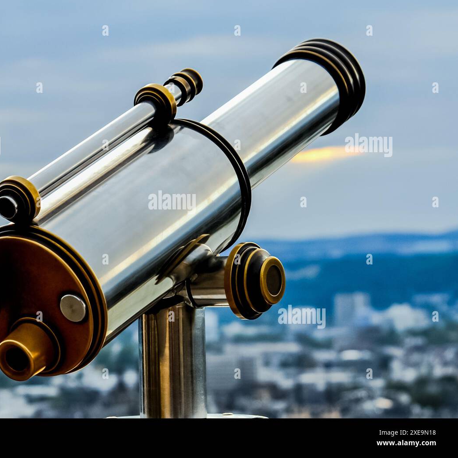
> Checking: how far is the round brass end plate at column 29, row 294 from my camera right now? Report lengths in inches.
Roughly 52.3 in from the viewpoint.
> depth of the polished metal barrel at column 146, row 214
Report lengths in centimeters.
The camera is 143.8 cm from the polished metal barrel at column 146, row 214.
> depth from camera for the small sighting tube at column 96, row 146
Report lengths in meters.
I'd estimate 1.484 m.
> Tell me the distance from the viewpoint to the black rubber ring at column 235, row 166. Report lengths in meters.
Looks like 1.625 m.
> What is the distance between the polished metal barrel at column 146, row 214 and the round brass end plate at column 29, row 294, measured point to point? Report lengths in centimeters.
About 19.1 cm.
